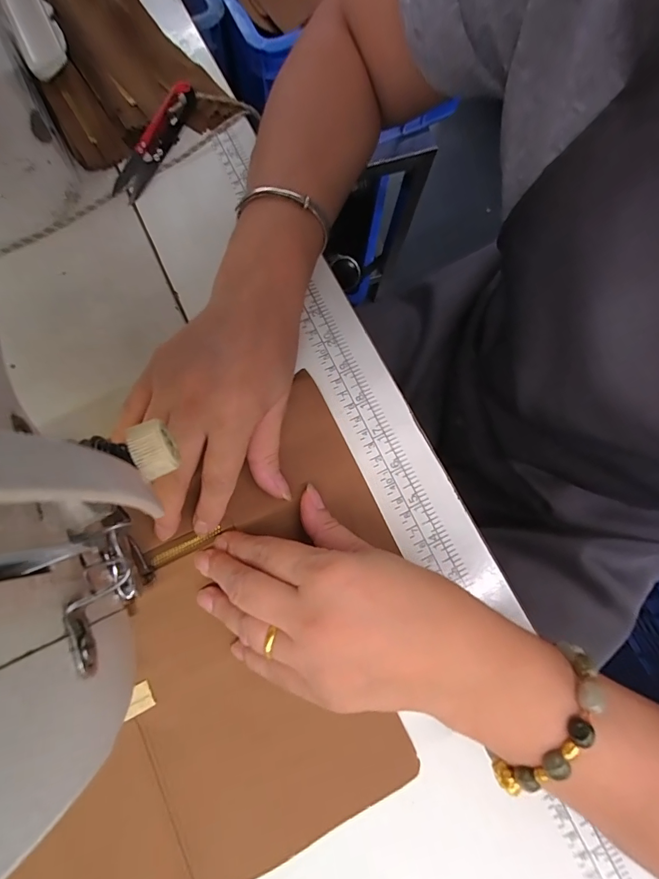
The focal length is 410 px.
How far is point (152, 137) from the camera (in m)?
0.31
